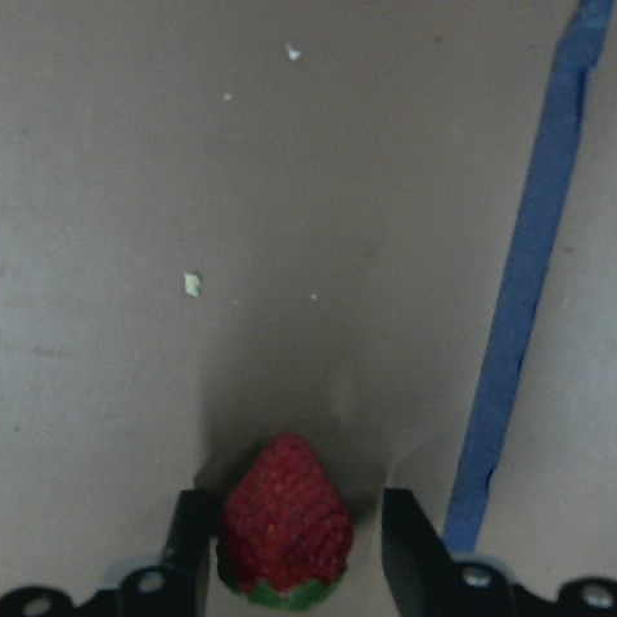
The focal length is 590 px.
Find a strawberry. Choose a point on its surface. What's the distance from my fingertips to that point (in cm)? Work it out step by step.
Where the fingertips would meet: at (296, 527), depth ≈ 16.0 cm
Strawberry: at (287, 536), depth ≈ 12.8 cm
Ahead = object depth - fingertip depth = 12.8 - 16.0 = -3.2 cm
Right of the fingertips ≈ -0.4 cm
Down from the fingertips ≈ -1.0 cm
Straight-line distance = sqrt(ahead^2 + right^2 + down^2) = sqrt((-3.2)^2 + (-0.4)^2 + (-1.0)^2) = 3.4 cm
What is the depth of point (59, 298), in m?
0.137
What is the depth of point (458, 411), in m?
0.149
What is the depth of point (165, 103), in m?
0.126
